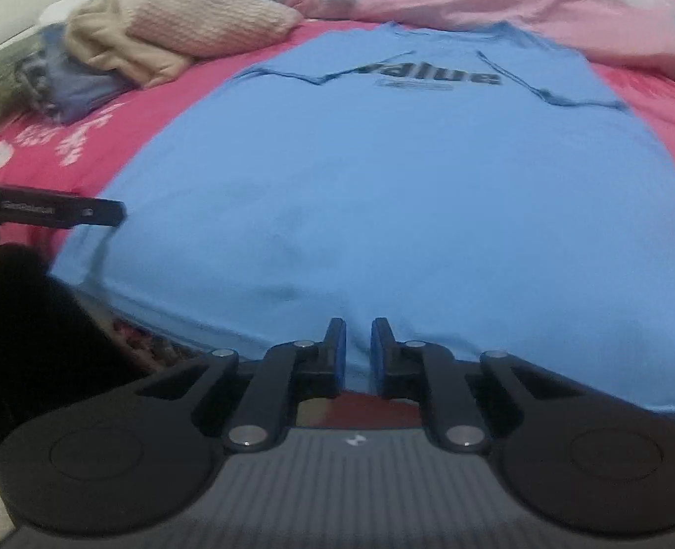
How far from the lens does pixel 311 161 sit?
263 mm

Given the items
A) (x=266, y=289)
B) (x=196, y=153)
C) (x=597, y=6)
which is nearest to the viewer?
(x=266, y=289)

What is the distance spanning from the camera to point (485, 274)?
0.580ft

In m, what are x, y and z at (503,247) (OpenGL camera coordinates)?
(0.090, 0.014, -0.186)

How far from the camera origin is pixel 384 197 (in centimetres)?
22.5

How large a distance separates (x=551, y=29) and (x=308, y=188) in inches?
20.42

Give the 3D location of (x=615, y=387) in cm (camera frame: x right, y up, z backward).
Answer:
(12.4, -5.5, -12.7)

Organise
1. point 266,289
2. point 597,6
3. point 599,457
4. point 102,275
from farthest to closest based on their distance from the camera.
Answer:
1. point 597,6
2. point 102,275
3. point 266,289
4. point 599,457

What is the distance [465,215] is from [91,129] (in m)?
0.47

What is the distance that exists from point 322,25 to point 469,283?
69.9 cm

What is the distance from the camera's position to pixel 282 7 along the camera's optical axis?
58.2 centimetres

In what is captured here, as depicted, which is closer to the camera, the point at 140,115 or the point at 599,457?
the point at 599,457

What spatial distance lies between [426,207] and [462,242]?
36 mm

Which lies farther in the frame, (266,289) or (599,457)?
(266,289)

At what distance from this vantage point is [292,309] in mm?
179

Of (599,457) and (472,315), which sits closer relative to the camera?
(599,457)

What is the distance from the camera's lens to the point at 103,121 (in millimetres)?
395

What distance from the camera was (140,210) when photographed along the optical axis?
245mm

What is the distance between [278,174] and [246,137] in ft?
0.27

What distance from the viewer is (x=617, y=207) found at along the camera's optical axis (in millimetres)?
193

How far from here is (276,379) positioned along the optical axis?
0.08 meters

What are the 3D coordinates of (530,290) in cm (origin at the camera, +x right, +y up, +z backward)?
(9.5, -1.0, -16.6)
